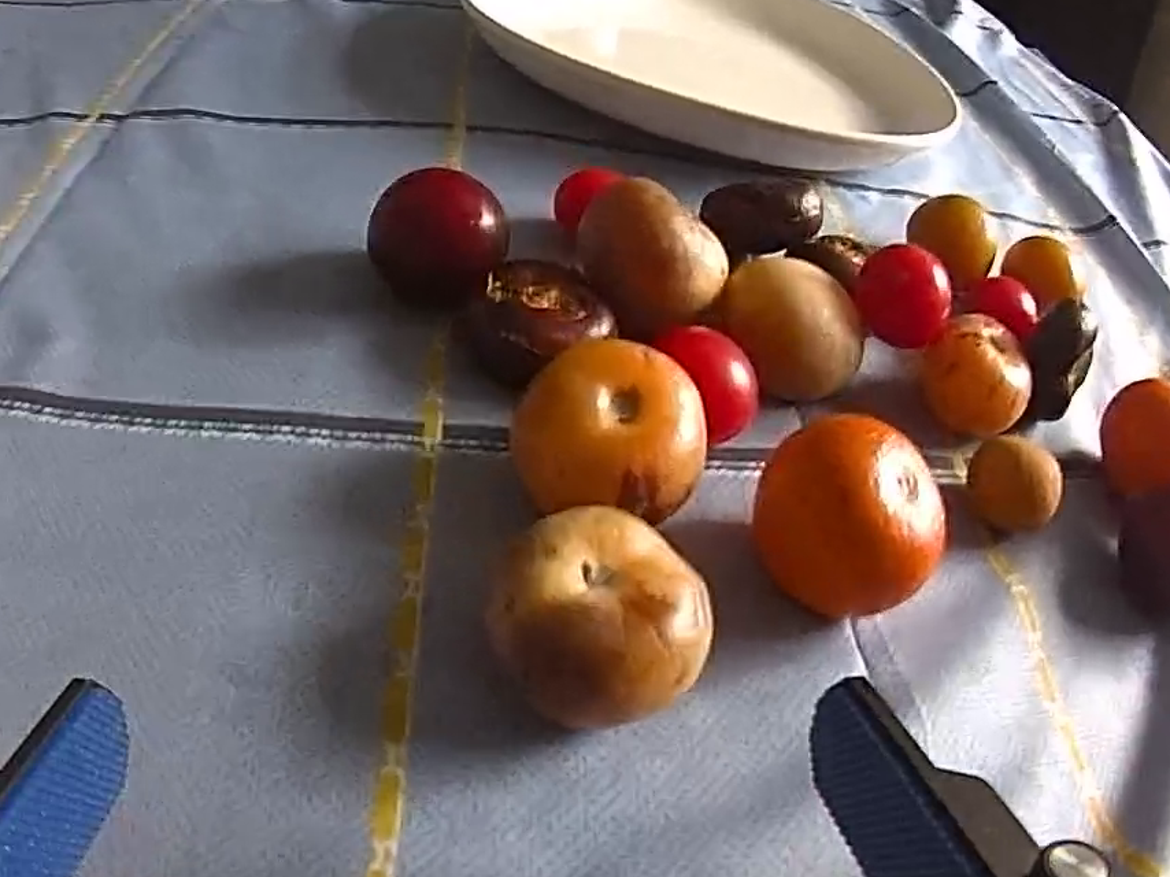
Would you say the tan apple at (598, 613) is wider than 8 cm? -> No
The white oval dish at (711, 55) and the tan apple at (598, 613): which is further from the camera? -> The white oval dish is deeper.
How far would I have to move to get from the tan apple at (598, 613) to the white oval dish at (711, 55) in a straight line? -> 376 mm
